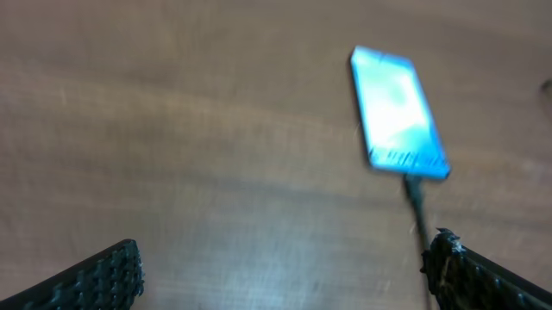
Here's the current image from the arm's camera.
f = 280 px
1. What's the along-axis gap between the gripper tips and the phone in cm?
~15.2 centimeters
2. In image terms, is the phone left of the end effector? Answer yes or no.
No
